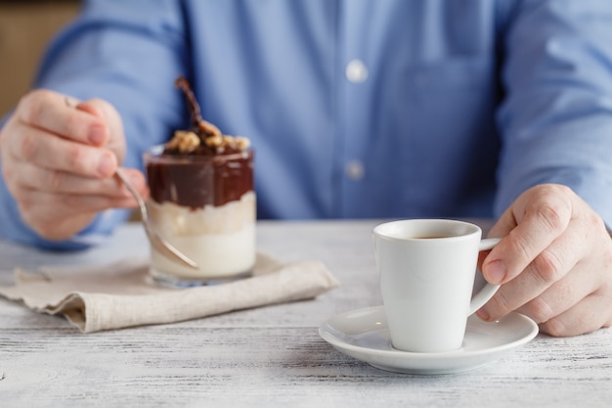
Operator: Is the dessert in glass nearer the camera than the white coffee cup, or is it the reverse?
Options: the dessert in glass | the white coffee cup
Robot: the white coffee cup
Operator: Tell me the distance between the camera and the white saucer.
Options: 430 millimeters | 679 millimeters | 1073 millimeters
Robot: 679 millimeters
Operator: Along its longest axis, how long is the white saucer?
Options: 118 millimeters | 801 millimeters | 423 millimeters | 224 millimeters
Robot: 118 millimeters
Operator: How wide is the dessert in glass from the gripper's point of view?
Options: 71 millimeters | 132 millimeters | 38 millimeters
Robot: 71 millimeters
Operator: Tell me how long the dessert in glass is, end to end.
Options: 497 millimeters | 139 millimeters | 263 millimeters
Robot: 139 millimeters
Operator: How far away from the viewer does the metal spoon sit?
Options: 402 millimeters | 860 millimeters | 1841 millimeters
Robot: 860 millimeters
